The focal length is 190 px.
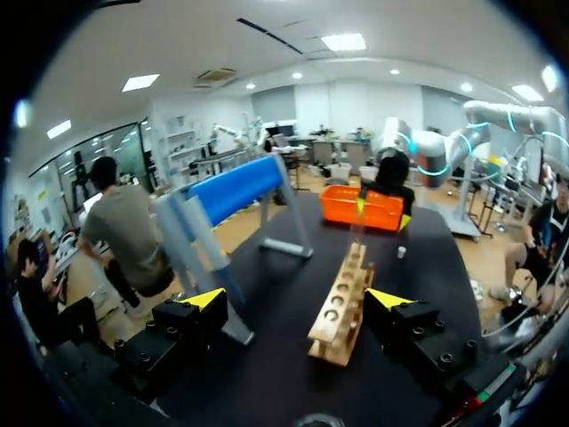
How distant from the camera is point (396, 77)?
10.103 ft

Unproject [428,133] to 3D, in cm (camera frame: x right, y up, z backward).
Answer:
(40.0, 26.5, -40.9)

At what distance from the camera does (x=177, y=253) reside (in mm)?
212

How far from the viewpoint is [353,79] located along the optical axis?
3768mm

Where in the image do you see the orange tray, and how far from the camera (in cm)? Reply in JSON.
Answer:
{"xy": [383, 214], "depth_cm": 56.6}

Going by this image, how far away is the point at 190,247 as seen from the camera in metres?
0.22

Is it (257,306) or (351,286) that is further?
(257,306)

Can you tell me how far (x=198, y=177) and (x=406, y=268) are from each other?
458.0 cm

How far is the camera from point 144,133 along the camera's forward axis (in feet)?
11.94

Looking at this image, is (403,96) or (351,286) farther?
(403,96)

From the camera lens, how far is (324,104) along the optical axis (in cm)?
449.1

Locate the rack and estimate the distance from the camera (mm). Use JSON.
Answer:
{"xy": [342, 298], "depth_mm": 277}

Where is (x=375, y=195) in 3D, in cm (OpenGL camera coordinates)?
(31.7, 10.8, -68.4)

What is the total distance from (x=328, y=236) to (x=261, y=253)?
0.701 ft

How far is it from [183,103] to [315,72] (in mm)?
3305

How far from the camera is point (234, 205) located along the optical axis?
0.977 ft

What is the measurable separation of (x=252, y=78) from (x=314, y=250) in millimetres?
4715

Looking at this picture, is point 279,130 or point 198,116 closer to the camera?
point 198,116

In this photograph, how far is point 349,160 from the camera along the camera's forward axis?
12.177ft
